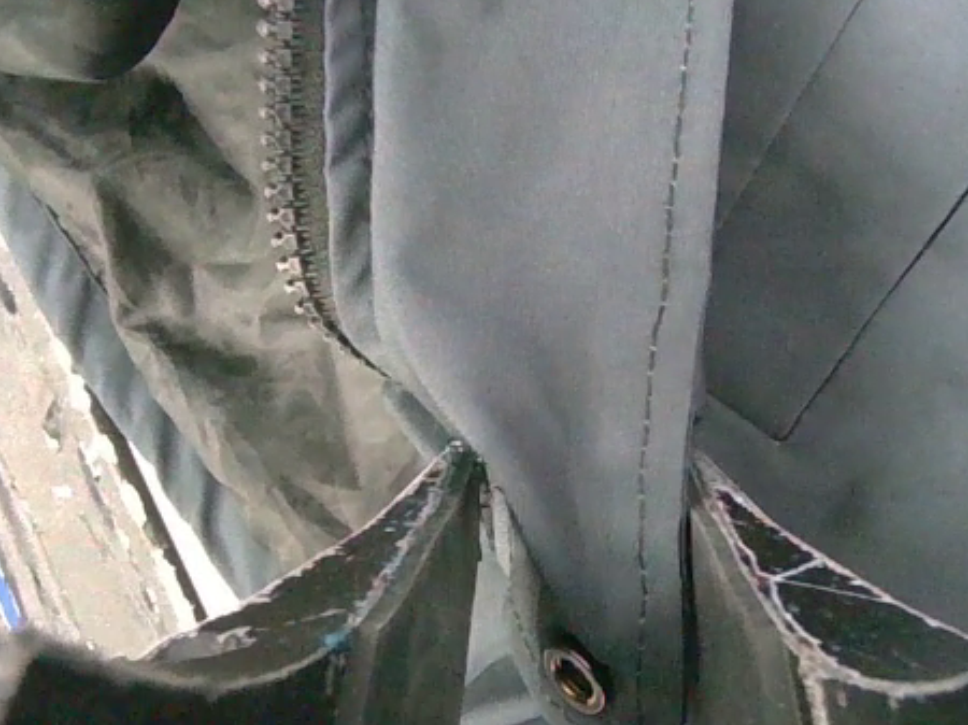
the zipper at column 291, row 31 horizontal offset from tool tip = left: 1.4 in
fingertips to the zipper at column 291, row 31 along approach axis = 1.0 in
